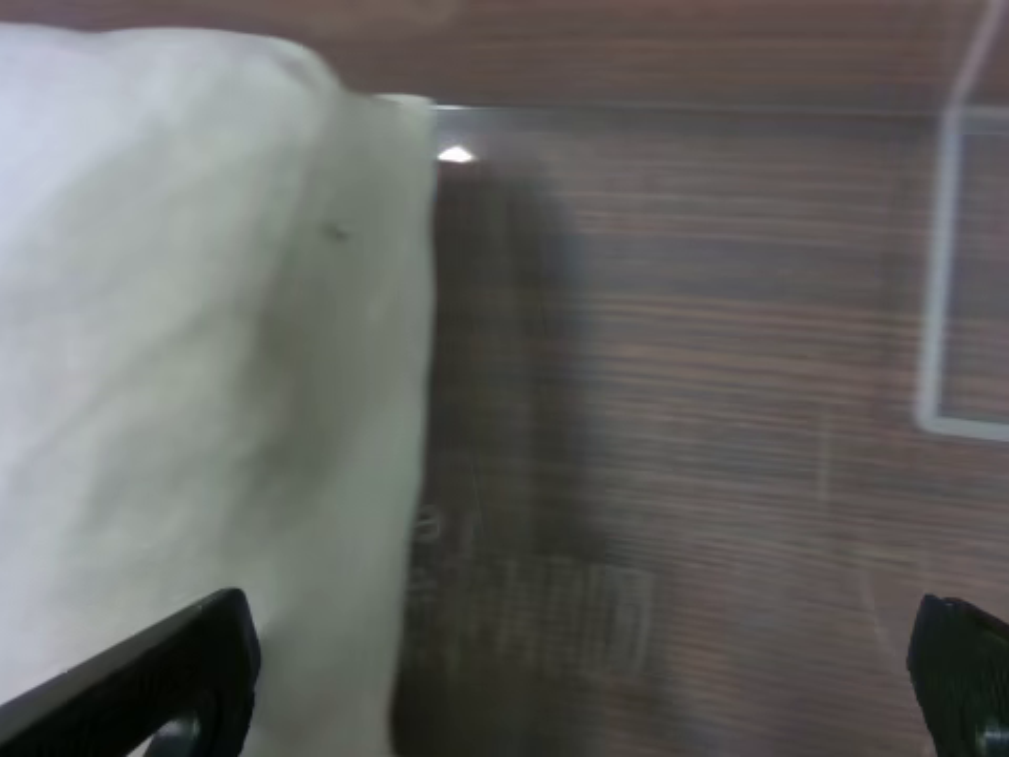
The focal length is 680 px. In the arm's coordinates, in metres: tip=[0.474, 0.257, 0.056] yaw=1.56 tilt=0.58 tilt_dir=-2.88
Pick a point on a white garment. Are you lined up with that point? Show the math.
White garment: pixel (181, 196)
Where the gripper would land: (645, 563)
Gap right in the image ~ -0.070 m
Gap up in the image ~ 0.066 m
Image right, in the arm's axes = (cos(yaw), sin(yaw)) = (cos(1.56), sin(1.56)) = (0.011, 1.000)
Image up, in the arm's axes = (-sin(yaw), cos(yaw)) = (-1.000, 0.011)
Move = gap right * image right + gap up * image up = -0.070 * (0.011, 1.000) + 0.066 * (-1.000, 0.011) = (-0.067, -0.069) m
Target = tip + move = (0.474, 0.257) + (-0.067, -0.069) = (0.407, 0.188) m
Length of the move = sqrt((-0.067)**2 + (-0.069)**2) = 0.096 m
Lined up (within 0.02 m)? 0.096 >= 0.02, so no
